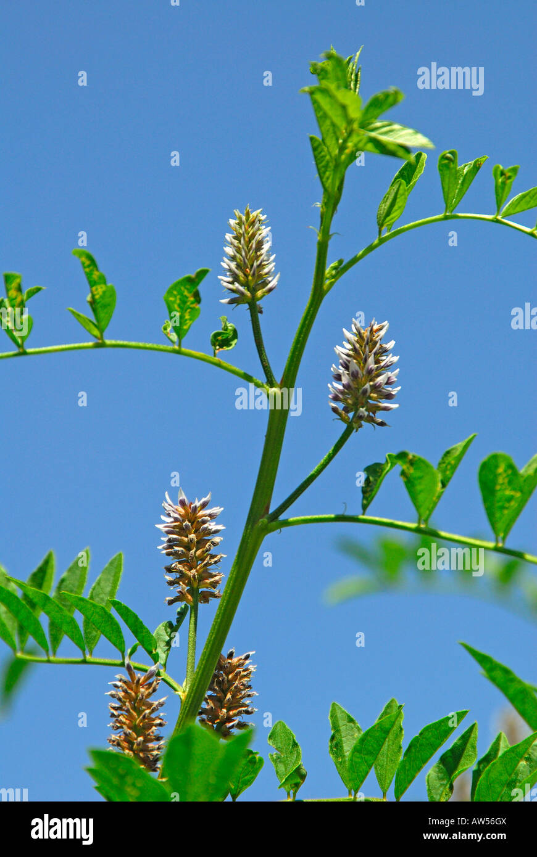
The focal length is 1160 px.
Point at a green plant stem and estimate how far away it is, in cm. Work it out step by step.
Pixel: (259, 491)
Edges: (178, 731), (332, 204)
Apparent size = √((332 - 178)² + (731 - 204)²) = 549 px
Actual size ≈ 15.4 cm
Depth = focal length · actual size / apparent size = 1160 · 15.4 / 549 = 32.5 cm
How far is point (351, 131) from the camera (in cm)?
30.8
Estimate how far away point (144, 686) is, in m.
0.35
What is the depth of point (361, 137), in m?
0.31
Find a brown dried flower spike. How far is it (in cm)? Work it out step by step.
Pixel: (191, 549)
Edges: (181, 490), (200, 603)
Apparent size = √((200 - 181)² + (603 - 490)²) = 115 px
Actual size ≈ 3.5 cm
Depth = focal length · actual size / apparent size = 1160 · 3.5 / 115 = 35.3 cm
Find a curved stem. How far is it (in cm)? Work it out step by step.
Pixel: (100, 663)
Edges: (16, 653), (181, 687)
Apparent size = √((181 - 16)² + (687 - 653)²) = 168 px
Actual size ≈ 4.9 cm
Depth = focal length · actual size / apparent size = 1160 · 4.9 / 168 = 33.8 cm
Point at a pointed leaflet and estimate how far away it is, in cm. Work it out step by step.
Pixel: (102, 595)
Edges: (87, 650), (116, 553)
Apparent size = √((116 - 87)² + (650 - 553)²) = 101 px
Actual size ≈ 3.1 cm
Depth = focal length · actual size / apparent size = 1160 · 3.1 / 101 = 35.6 cm
